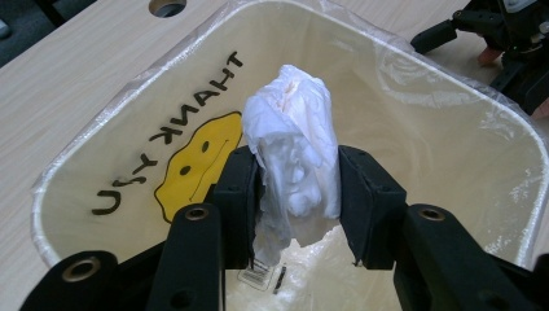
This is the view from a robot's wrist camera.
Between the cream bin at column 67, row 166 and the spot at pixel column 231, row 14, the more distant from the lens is the spot at pixel column 231, row 14.
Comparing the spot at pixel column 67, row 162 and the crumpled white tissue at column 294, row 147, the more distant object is the spot at pixel column 67, row 162.
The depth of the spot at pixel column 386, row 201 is seven centimetres.
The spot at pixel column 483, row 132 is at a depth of thirteen centimetres.
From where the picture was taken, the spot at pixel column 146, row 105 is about thirteen centimetres away.
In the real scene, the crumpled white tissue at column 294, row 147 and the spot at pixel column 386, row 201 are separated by three centimetres, point to point.
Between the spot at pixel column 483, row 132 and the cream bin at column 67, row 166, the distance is eighteen centimetres.
